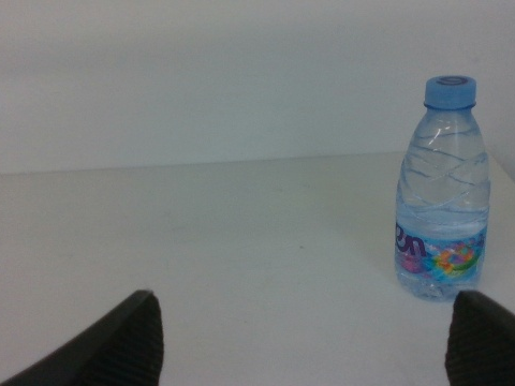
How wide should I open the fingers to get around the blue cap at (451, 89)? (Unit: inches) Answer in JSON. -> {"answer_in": 1.2}
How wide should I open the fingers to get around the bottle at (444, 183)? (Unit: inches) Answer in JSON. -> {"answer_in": 2.5}
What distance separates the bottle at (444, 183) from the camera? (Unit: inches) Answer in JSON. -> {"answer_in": 13.2}
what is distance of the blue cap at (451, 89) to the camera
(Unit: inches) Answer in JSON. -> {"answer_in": 12.3}
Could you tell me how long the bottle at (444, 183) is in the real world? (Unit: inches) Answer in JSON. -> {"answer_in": 6.6}
